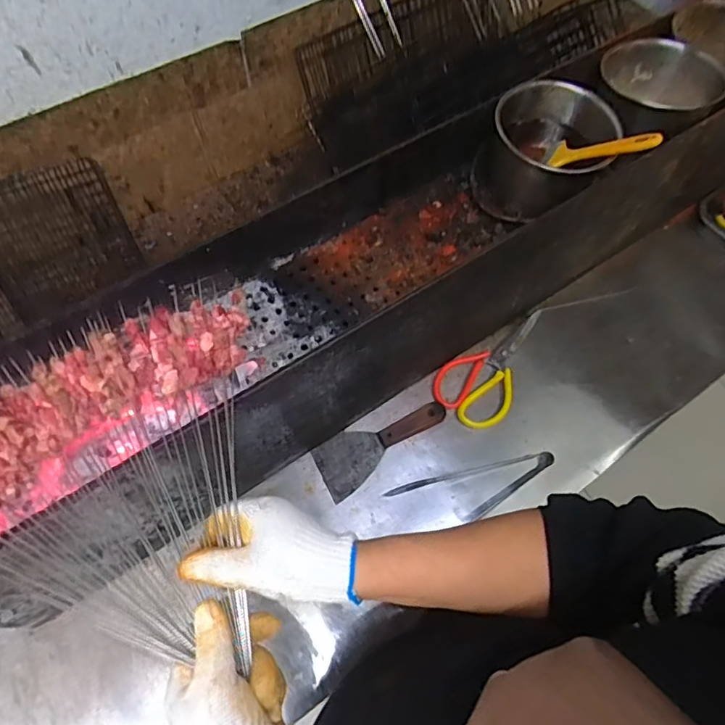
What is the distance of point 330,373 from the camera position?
58.7cm

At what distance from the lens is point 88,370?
50.2cm

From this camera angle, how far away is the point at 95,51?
2.345ft

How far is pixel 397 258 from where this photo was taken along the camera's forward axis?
0.70 m

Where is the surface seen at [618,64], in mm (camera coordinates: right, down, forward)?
(387, -449, 801)

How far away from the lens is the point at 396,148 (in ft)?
2.21

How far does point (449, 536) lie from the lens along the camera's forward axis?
16.85 inches

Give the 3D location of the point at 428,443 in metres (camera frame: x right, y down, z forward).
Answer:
(0.095, 0.116, 0.763)

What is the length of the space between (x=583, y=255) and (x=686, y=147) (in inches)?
7.90

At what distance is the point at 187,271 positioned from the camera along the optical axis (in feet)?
1.96

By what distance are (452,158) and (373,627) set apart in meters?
0.63

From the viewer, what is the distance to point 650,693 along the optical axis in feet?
0.78

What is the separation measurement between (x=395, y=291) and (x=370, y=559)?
360 millimetres

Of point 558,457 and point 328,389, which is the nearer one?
point 328,389

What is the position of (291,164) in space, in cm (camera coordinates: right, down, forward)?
(-13.3, -36.9, 98.8)

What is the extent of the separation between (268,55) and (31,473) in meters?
0.74

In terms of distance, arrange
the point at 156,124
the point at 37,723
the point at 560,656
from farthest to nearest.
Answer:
the point at 156,124 > the point at 37,723 > the point at 560,656

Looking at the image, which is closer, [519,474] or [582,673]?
[582,673]

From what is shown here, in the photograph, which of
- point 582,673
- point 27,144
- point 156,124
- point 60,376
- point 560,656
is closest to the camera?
point 582,673

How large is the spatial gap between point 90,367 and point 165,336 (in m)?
0.07

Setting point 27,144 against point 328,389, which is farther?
point 27,144

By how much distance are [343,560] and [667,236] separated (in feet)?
3.06

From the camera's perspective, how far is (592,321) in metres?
0.84
